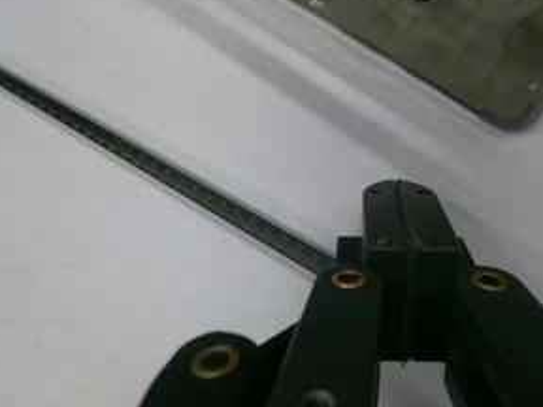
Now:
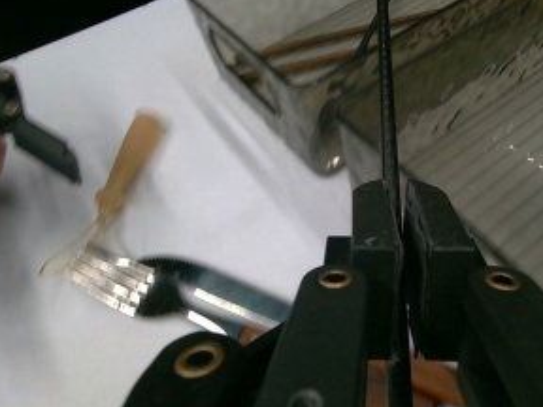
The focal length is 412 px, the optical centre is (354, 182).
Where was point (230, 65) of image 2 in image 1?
out of view
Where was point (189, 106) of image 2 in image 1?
out of view
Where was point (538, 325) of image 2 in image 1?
on the gripper
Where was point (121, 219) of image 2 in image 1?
out of view
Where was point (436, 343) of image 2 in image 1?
on the gripper
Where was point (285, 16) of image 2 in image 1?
out of view
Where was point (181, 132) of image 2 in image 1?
out of view
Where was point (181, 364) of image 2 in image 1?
on the gripper
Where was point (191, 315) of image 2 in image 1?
out of view
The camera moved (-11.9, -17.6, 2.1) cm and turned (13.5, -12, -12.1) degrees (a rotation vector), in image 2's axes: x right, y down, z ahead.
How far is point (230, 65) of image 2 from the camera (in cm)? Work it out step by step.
Same point in image 1: out of view, so can't triangulate
Depth by eye ≈ 28.6 cm
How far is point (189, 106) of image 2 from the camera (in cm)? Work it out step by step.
Same point in image 1: out of view, so can't triangulate
Depth by eye ≈ 31.9 cm
